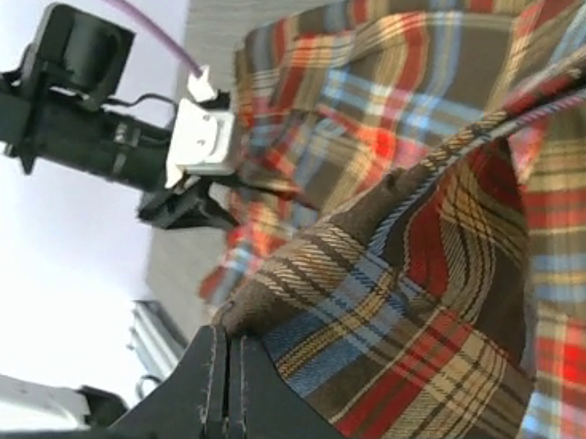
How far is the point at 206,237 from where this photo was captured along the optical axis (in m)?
0.713

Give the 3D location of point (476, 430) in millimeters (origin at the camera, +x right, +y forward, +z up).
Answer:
(53, 180, -61)

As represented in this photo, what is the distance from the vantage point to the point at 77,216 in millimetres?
847

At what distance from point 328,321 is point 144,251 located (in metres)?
0.785

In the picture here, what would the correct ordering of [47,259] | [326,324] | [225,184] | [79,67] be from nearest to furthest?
[326,324], [79,67], [225,184], [47,259]

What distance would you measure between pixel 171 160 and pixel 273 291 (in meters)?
0.343

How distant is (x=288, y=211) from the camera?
1.693ft

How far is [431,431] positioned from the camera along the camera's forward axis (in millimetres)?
173

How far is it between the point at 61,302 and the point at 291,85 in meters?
0.535

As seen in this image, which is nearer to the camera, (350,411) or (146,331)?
(350,411)

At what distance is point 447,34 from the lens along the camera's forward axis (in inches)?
15.15

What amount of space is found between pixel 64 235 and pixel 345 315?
76.5 centimetres

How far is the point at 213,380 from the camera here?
0.331 ft

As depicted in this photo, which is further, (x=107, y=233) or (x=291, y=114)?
(x=107, y=233)

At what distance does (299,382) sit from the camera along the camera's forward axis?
5.99 inches

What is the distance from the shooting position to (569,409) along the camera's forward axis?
0.286 meters

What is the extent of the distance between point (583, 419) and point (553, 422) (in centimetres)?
1.6

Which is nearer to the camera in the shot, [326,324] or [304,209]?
[326,324]

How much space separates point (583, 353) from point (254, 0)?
493 mm

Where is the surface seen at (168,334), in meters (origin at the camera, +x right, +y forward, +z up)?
(-0.166, 0.811, -0.153)

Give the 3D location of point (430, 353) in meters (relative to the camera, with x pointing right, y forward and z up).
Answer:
(0.037, 0.173, -0.037)

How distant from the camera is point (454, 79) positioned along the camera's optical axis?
1.240ft

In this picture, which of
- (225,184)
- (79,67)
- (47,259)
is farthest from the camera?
(47,259)
